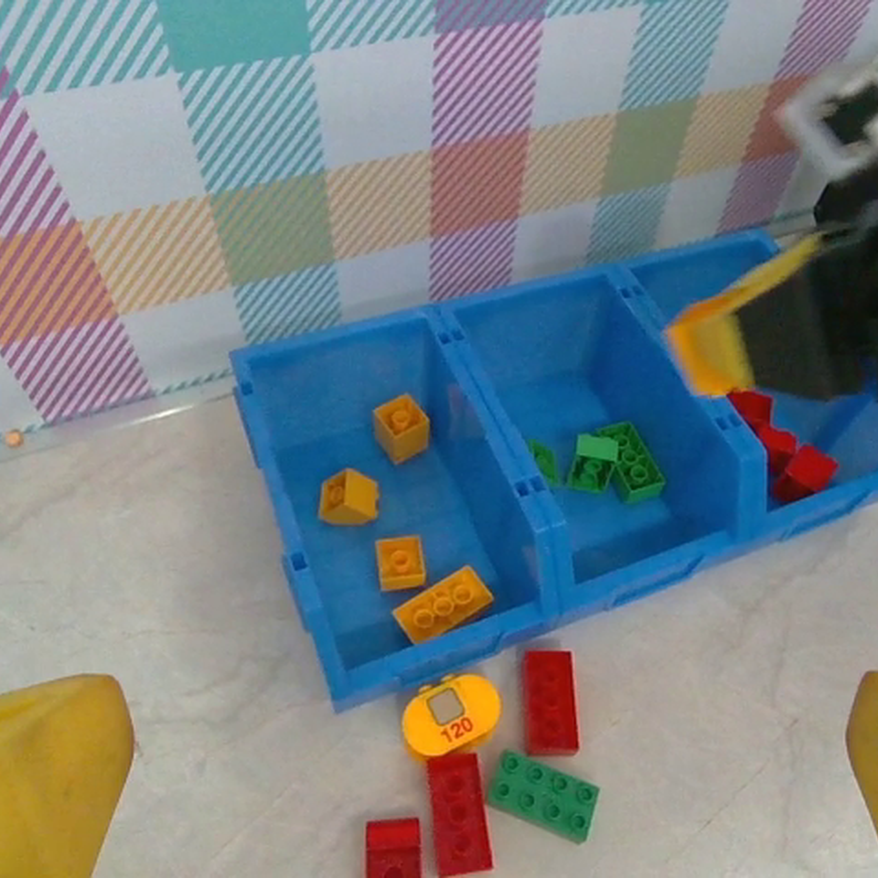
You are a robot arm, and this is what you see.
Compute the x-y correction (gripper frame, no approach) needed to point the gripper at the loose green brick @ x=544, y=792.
3.8 centimetres right / 31.3 centimetres down
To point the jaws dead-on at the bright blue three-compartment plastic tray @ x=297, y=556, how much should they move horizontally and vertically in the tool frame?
10.7 centimetres left / 17.1 centimetres down
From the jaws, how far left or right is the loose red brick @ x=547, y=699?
4.3 centimetres right
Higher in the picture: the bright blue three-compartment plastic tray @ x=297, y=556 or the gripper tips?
the bright blue three-compartment plastic tray @ x=297, y=556
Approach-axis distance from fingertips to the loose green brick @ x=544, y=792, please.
23.1 centimetres
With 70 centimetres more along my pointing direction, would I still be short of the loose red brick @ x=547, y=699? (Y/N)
N
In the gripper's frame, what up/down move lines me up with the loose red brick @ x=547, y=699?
28.5 centimetres down
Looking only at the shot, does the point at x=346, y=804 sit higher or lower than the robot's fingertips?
lower
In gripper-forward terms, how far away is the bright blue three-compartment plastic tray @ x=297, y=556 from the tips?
27.8 centimetres
